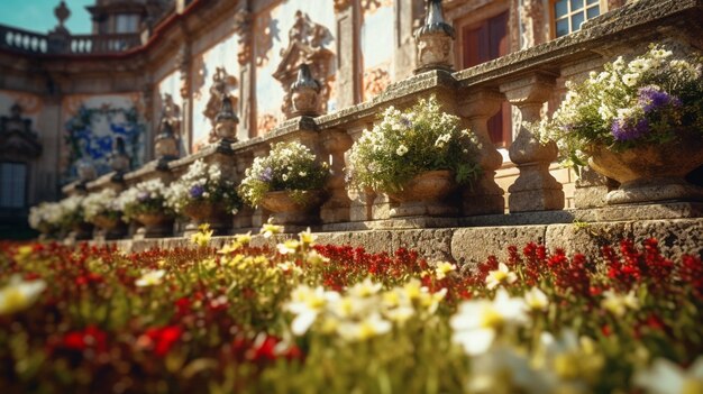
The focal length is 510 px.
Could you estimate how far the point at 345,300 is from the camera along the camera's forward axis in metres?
1.61

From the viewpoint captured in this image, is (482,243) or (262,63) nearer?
(482,243)

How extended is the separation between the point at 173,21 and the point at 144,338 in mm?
18473

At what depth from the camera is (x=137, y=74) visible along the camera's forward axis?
21.3 meters

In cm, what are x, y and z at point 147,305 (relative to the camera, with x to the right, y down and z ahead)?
(-80, 43, 202)

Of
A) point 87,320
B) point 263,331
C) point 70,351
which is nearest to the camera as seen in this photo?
point 70,351

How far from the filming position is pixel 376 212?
16.4 feet

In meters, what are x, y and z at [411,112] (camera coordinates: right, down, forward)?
(0.51, -0.72, 4.38)

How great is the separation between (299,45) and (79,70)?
13470 millimetres

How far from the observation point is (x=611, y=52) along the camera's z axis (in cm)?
341

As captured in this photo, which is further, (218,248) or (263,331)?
(218,248)

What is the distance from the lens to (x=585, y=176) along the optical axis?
3648mm

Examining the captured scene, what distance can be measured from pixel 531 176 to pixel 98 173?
21412mm

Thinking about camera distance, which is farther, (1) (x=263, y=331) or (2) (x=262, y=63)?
(2) (x=262, y=63)

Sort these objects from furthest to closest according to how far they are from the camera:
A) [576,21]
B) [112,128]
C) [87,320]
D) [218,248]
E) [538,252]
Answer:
[112,128], [576,21], [218,248], [538,252], [87,320]

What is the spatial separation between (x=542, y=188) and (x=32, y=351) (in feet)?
11.1

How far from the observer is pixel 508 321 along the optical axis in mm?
1288

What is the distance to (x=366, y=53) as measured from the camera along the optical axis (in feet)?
35.4

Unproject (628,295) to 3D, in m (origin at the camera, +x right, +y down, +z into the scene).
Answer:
(1.13, 0.40, 2.10)

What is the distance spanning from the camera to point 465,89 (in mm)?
4441

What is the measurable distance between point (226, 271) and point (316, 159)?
311cm

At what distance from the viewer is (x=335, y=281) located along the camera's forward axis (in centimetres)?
318

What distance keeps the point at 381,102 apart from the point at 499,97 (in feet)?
3.65
